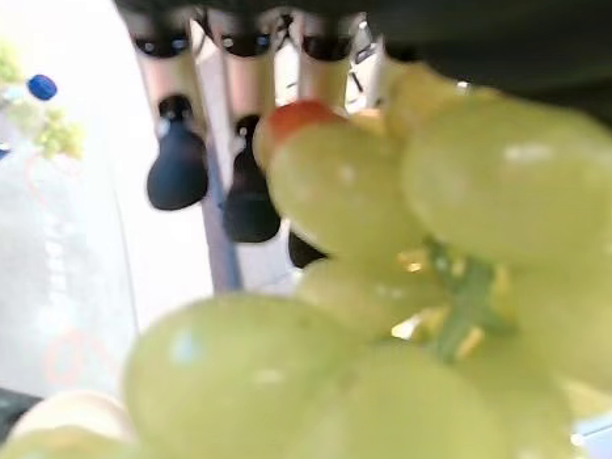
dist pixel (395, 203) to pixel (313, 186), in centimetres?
1.5 centimetres

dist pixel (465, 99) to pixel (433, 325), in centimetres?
4.1 centimetres

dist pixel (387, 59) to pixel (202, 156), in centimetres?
5.3 centimetres

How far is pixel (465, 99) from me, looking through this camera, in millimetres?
63 millimetres

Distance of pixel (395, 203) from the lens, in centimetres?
7.1 centimetres

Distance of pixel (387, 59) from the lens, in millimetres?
95 millimetres

